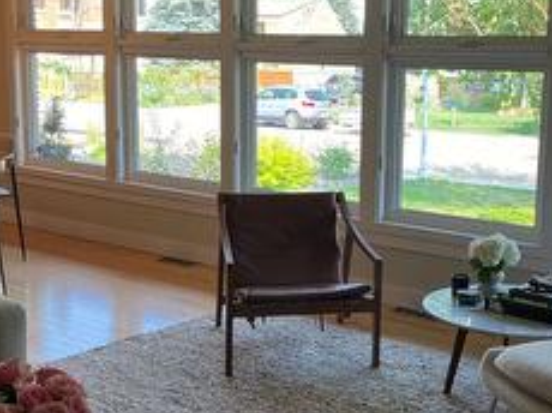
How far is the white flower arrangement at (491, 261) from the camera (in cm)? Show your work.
Opposite edges: (467, 257), (522, 257)
Physical size ≈ 22.8 cm
Size in pixels = 522 - 467 = 55 px
Focal length ≈ 890 px
Depth = focal length · physical size / size in pixels = 890 · 22.8 / 55 = 368.9 cm
